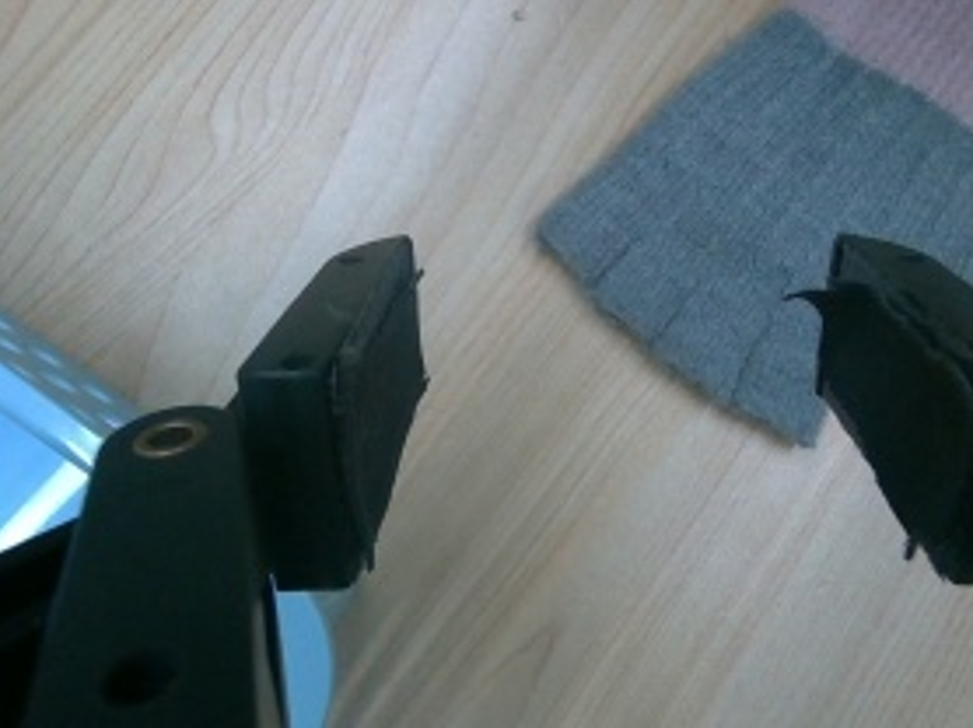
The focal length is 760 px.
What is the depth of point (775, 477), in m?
0.201
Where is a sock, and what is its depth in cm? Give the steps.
Position in the image: (866, 120)
Endpoints: (732, 43), (938, 258)
Apparent size = √((938 - 732)² + (258 - 43)²) = 298 px
Real size ≈ 8.3 cm
Depth = focal length × real size / apparent size = 760 × 8.3 / 298 = 21.2 cm
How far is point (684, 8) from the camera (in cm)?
23.3
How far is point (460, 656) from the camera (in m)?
0.186
